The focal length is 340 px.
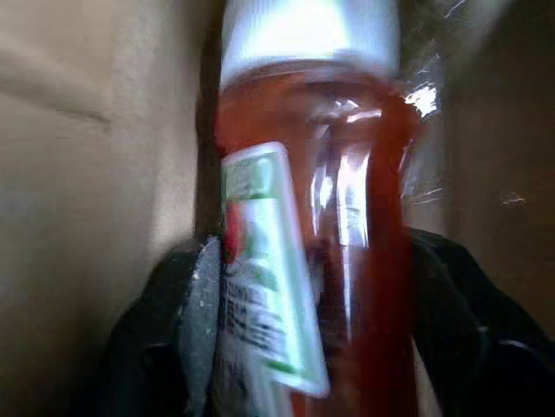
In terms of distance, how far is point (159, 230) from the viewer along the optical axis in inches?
3.41

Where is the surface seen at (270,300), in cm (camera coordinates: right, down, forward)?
(0.0, 1.9, 7.2)

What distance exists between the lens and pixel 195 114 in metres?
0.10

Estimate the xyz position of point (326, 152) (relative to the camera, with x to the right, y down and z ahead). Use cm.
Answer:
(1.3, -1.3, 8.0)

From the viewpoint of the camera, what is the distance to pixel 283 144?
8.1cm

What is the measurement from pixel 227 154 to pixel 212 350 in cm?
4.8

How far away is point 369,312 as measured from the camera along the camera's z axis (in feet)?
0.25

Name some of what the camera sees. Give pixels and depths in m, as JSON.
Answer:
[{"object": "red bottle", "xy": [325, 252], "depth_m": 0.073}]

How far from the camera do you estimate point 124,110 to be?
77 mm

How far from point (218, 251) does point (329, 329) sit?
3.3cm

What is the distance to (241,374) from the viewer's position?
0.08 metres

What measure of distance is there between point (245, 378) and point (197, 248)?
0.03 m

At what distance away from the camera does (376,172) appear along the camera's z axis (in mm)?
81

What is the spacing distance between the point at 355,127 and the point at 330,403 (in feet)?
0.21

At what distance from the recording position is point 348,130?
3.18 inches
